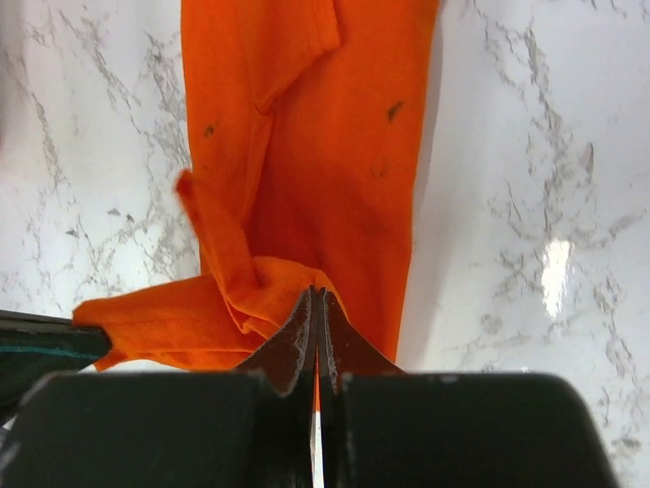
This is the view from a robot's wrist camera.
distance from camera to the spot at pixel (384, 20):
8.7 inches
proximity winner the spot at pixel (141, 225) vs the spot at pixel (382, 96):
The spot at pixel (382, 96)
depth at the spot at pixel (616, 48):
7.6 inches
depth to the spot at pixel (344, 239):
10.1 inches
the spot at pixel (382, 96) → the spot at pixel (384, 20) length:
1.6 inches
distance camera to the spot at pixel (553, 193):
8.5 inches
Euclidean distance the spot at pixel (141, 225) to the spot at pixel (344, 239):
7.6 inches
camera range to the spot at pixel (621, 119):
7.8 inches
